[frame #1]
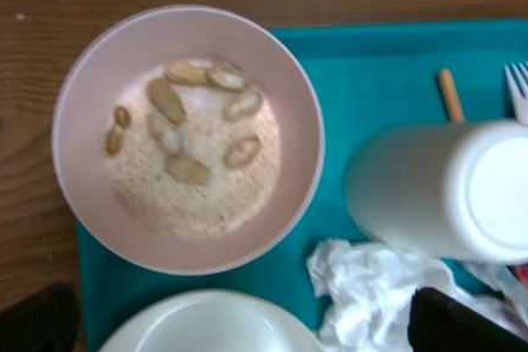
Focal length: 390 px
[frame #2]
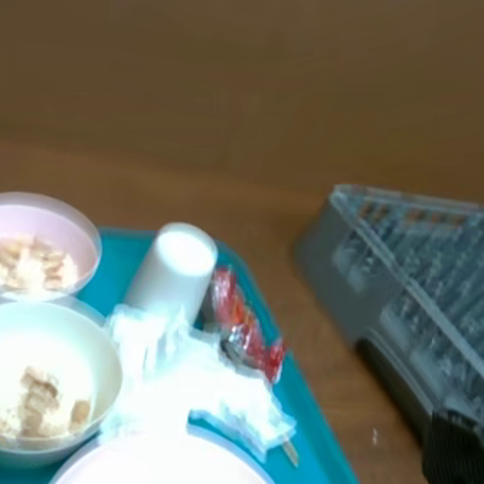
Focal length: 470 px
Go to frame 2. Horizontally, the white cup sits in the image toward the left.
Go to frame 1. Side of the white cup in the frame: right.
